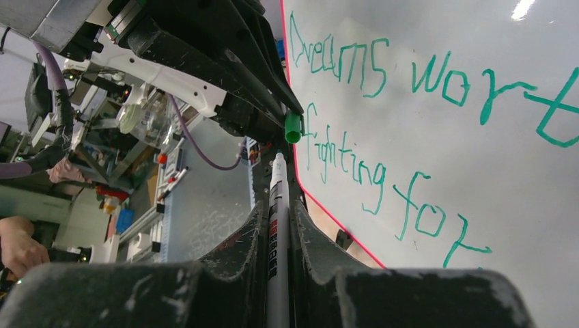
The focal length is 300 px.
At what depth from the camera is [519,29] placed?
5.95 inches

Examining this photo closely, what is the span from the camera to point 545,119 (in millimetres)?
154

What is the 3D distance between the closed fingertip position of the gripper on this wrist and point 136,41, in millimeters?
114

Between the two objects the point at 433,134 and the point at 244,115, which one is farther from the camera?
the point at 244,115

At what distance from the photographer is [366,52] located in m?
0.255

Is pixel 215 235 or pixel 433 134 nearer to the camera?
pixel 433 134

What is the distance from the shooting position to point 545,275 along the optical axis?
0.587 feet

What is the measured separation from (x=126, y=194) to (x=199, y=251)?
3542 millimetres

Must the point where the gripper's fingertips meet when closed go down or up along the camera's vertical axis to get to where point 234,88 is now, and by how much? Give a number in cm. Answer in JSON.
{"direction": "up", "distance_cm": 7.3}

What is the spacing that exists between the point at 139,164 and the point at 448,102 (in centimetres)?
393.2

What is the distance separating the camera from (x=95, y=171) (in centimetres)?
337.3

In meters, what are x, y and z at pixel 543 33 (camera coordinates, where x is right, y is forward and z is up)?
(0.124, 0.143, 0.065)

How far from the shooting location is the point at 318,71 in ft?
1.087

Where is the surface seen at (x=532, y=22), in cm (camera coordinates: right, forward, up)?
(12.1, 14.6, 7.1)

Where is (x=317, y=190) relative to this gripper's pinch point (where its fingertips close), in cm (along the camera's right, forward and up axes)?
(4.3, 28.6, -1.6)

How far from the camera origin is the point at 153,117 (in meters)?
1.011

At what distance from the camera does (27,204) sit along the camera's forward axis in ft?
14.628

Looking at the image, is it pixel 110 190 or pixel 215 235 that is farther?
pixel 110 190

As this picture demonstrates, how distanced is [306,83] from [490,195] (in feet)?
0.772

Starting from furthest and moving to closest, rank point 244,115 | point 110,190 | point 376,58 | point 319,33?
point 110,190 → point 244,115 → point 319,33 → point 376,58

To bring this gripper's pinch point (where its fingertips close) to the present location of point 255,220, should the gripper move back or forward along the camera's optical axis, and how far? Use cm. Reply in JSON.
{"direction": "back", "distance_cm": 4.2}

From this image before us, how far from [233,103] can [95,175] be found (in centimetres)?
357.4

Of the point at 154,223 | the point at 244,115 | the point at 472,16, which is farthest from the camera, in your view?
the point at 154,223

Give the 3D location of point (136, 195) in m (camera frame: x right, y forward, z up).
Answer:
(-1.771, 3.390, -0.346)

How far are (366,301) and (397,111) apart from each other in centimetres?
23.7

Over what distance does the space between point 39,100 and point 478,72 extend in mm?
852

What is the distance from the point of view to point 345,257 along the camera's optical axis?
0.076m
